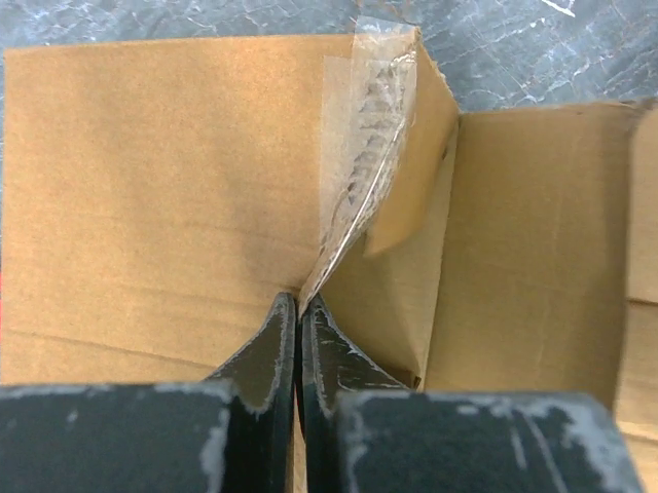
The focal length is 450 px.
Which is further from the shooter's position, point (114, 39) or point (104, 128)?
point (114, 39)

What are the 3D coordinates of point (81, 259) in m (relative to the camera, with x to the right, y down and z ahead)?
(-0.091, 0.005, 0.159)

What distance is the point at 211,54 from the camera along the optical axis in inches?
5.26

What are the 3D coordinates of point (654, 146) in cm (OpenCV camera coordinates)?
(9.4, -2.9, 13.3)

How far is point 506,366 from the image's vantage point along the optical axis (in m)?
0.183

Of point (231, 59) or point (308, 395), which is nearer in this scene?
point (308, 395)

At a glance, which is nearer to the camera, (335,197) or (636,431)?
(335,197)

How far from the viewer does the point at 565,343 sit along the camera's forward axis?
0.529 feet

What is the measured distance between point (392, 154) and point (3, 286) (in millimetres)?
160

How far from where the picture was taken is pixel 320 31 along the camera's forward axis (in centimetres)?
26.9

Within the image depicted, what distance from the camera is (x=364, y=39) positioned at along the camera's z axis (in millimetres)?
110

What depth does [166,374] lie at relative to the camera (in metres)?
0.158

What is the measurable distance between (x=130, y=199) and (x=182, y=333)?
0.050 meters

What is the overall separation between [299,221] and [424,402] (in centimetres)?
10.6

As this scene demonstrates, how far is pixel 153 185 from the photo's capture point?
148mm

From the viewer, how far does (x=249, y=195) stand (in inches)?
5.53

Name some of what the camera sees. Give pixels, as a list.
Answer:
- clear tape strip [367,135]

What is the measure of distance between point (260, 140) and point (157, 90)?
40 mm
